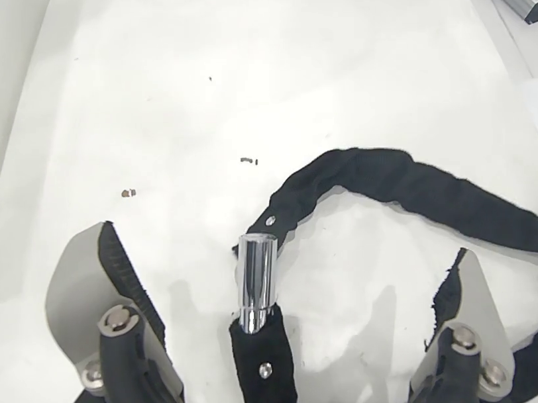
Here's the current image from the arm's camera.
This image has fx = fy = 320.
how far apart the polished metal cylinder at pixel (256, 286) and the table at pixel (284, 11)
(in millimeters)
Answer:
About 234 mm.
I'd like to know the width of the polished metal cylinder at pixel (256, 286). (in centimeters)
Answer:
About 1.8 cm.
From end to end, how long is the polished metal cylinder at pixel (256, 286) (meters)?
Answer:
About 0.049 m.
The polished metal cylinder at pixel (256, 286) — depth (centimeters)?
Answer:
About 15.1 cm.
